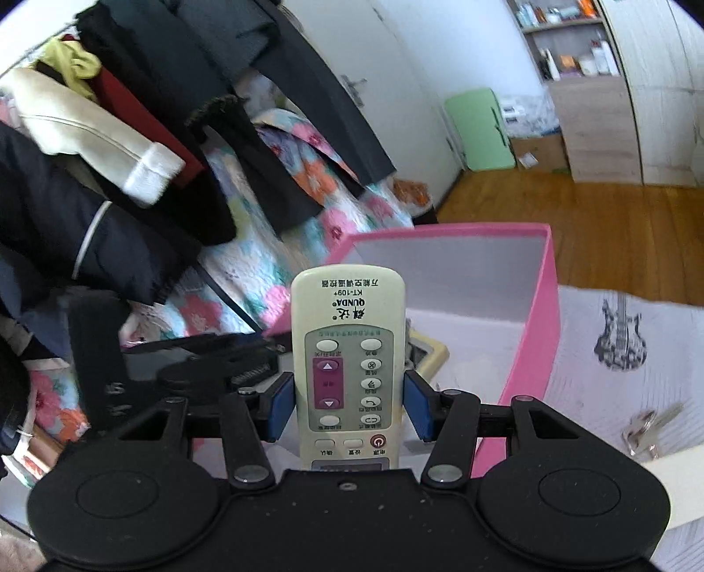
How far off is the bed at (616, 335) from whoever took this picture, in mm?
About 208 millimetres
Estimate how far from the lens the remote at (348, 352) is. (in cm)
About 12.0 centimetres
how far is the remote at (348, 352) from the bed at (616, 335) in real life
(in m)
About 0.244 metres
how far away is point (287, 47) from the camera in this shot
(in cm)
About 69.6 centimetres
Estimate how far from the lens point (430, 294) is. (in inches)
About 12.9 inches
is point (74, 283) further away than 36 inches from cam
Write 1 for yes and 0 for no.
0
